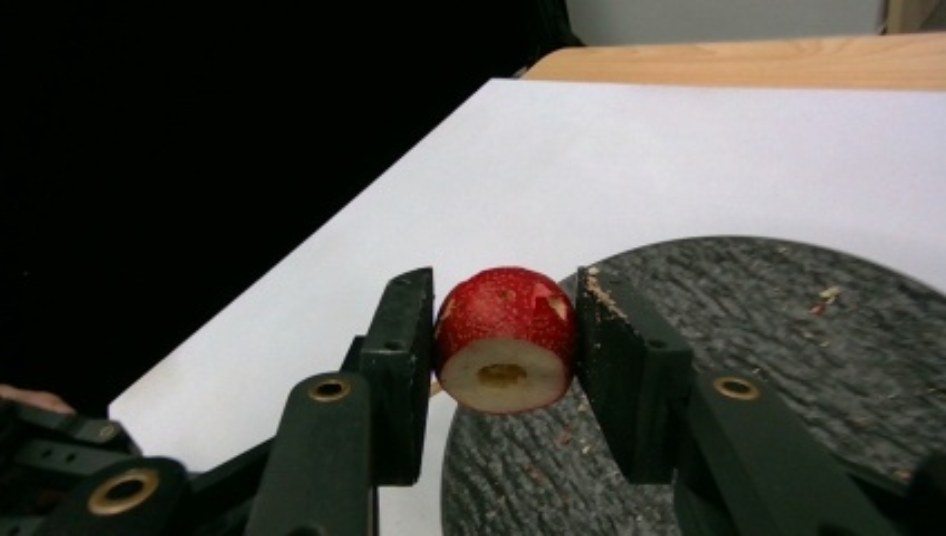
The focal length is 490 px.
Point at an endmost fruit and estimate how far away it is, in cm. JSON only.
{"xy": [507, 324], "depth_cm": 9.0}
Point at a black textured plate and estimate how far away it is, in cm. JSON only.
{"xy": [848, 353], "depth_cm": 18.1}
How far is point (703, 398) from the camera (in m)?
0.065
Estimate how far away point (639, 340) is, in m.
0.073
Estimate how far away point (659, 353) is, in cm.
7.0
